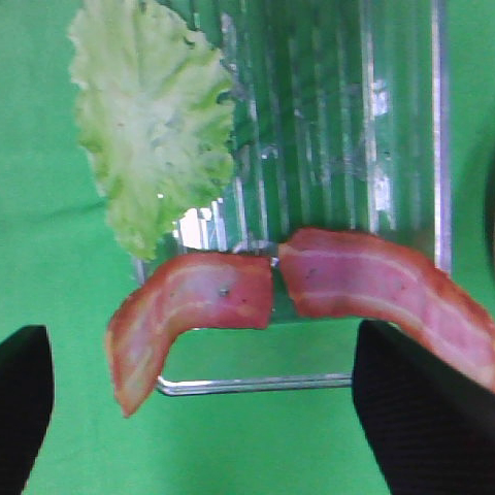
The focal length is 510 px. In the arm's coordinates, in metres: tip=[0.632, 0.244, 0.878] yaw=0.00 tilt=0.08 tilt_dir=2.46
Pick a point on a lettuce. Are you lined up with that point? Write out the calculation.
Lettuce: at (154, 118)
Going straight down, the gripper lands at: (214, 199)
Gap right in the image ≈ -0.029 m
Gap up in the image ≈ 0.041 m
Image right, in the arm's axes = (cos(yaw), sin(yaw)) = (cos(0.00), sin(0.00)) = (1.000, 0.000)
Image up, in the arm's axes = (-sin(yaw), cos(yaw)) = (0.000, 1.000)
Move = gap right × image right + gap up × image up = -0.029 × (1.000, 0.000) + 0.041 × (0.000, 1.000) = (-0.029, 0.041) m
New position = tip + move = (0.632, 0.244) + (-0.029, 0.041) = (0.603, 0.285) m
Distance to move = √((-0.029)² + 0.041²) = 0.050 m
Lined up (within 0.02 m)? 0.050 ≥ 0.02, so no
